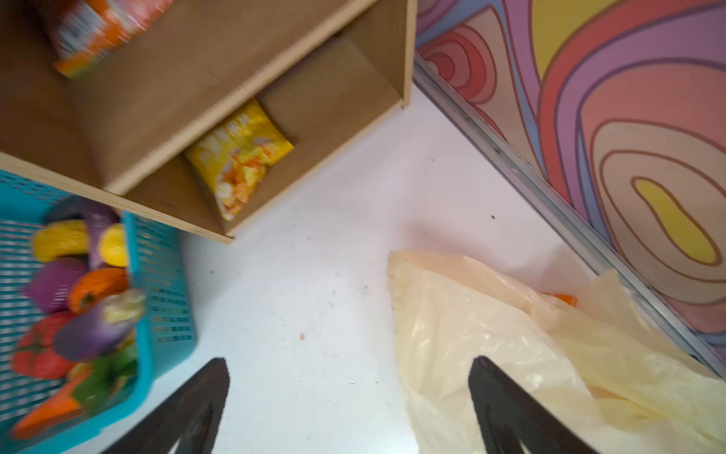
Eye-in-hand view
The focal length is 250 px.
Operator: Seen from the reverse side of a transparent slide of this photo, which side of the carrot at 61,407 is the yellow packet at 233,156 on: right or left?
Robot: Left.
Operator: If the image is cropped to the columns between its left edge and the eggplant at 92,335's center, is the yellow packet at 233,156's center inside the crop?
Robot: No.
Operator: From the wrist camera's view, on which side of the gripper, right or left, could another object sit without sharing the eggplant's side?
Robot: Right.
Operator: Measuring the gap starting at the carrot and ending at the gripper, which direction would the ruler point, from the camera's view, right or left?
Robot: Right.
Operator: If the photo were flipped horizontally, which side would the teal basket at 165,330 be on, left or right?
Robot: Right.
